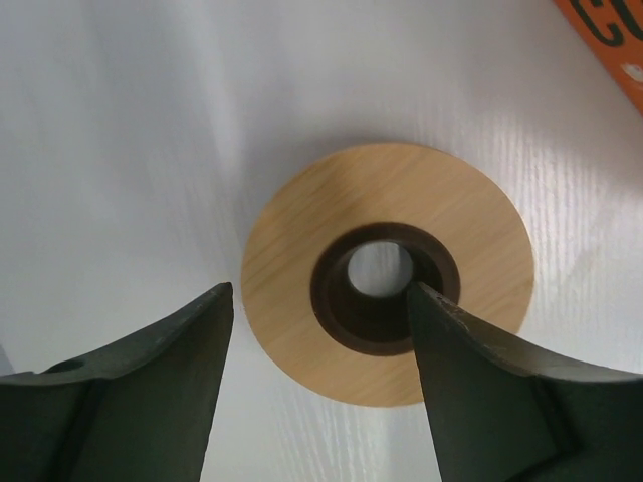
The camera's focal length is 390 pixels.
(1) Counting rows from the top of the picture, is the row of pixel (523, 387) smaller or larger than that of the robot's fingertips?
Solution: The row number is larger for pixel (523, 387).
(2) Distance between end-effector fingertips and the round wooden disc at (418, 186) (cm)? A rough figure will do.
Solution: The round wooden disc at (418, 186) is 5 cm away.
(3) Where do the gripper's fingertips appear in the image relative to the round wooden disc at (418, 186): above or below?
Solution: In the image, the gripper's fingertips are below the round wooden disc at (418, 186).
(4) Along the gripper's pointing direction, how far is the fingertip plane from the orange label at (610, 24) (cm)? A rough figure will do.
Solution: About 6 cm.
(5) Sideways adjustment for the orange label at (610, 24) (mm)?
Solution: It comes to 96 mm right.
